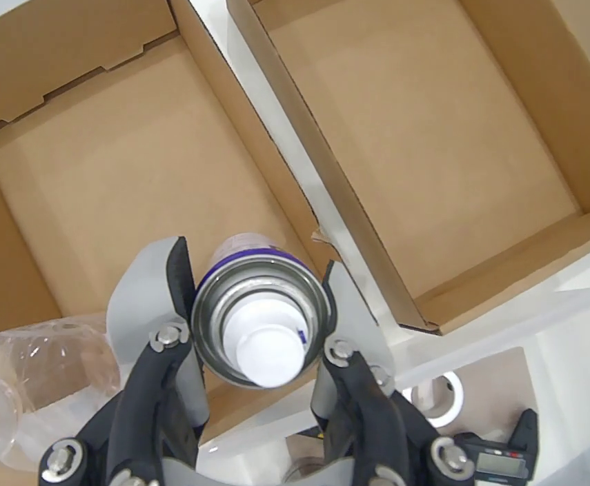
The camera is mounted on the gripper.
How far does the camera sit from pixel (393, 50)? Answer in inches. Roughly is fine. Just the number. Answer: 12
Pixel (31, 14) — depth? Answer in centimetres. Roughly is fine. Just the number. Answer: 21
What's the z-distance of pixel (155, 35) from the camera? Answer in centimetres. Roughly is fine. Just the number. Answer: 27
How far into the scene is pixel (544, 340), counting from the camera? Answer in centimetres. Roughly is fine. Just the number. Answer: 29
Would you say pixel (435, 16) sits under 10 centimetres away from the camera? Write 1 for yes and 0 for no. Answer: 0
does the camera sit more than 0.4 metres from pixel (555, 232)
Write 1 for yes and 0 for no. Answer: 0
